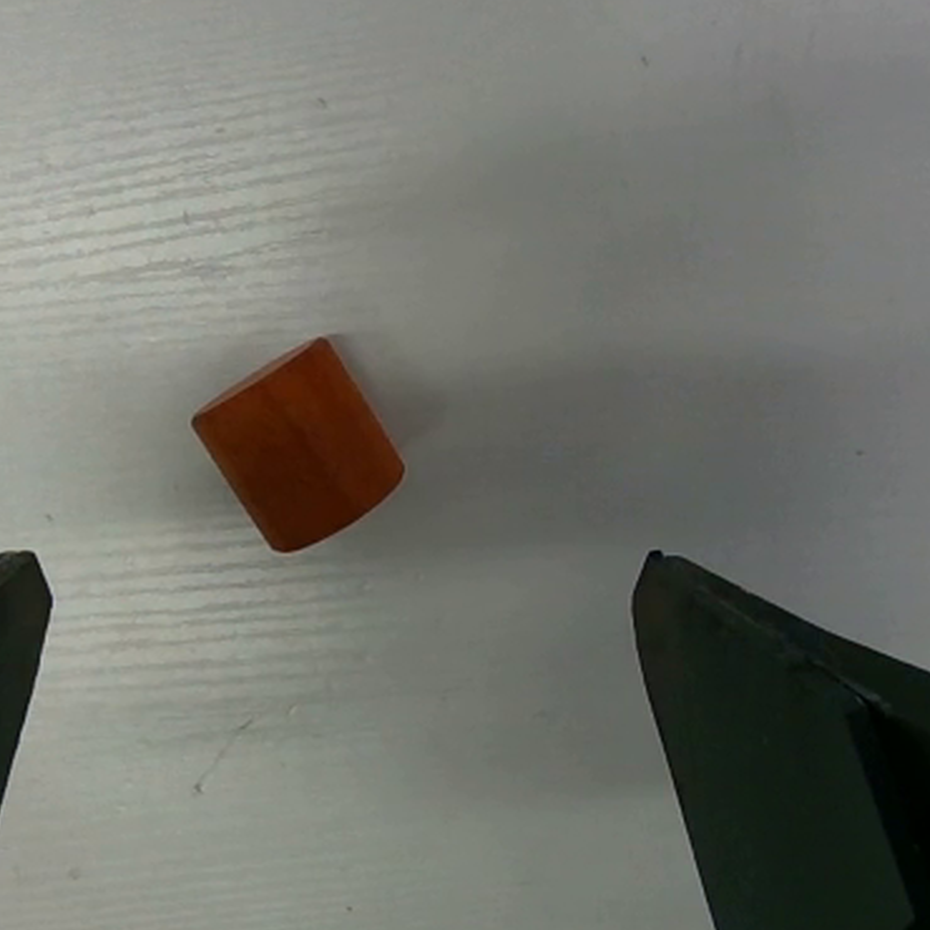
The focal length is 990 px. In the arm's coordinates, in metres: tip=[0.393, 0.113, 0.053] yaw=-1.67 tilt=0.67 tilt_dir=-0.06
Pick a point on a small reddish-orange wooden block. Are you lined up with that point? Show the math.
Small reddish-orange wooden block: at (295, 436)
Where the gripper would land if it went straight down: (340, 532)
Error right in the image ≈ -0.008 m
Error up in the image ≈ 0.017 m
Image right, in the arm's axes = (cos(yaw), sin(yaw)) = (cos(-1.67), sin(-1.67)) = (-0.099, -0.995)
Image up, in the arm's axes = (-sin(yaw), cos(yaw)) = (0.995, -0.099)
Move = error right × image right + error up × image up = -0.008 × (-0.099, -0.995) + 0.017 × (0.995, -0.099) = (0.018, 0.006) m
Target = tip + move = (0.393, 0.113) + (0.018, 0.006) = (0.411, 0.119) m
Length of the move = √(0.018² + 0.006²) = 0.019 m
Lined up (within 0.02 m)? 0.019 < 0.02, so yes
